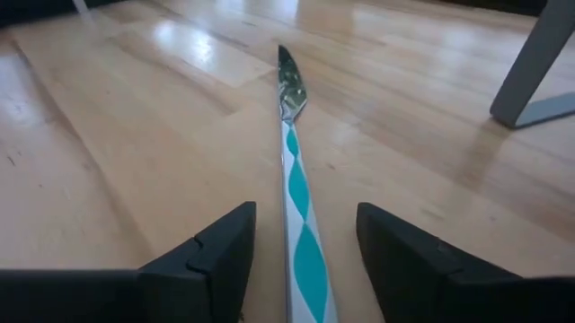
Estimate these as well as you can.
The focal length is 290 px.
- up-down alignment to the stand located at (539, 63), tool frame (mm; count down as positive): -52
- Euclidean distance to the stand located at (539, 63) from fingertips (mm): 118
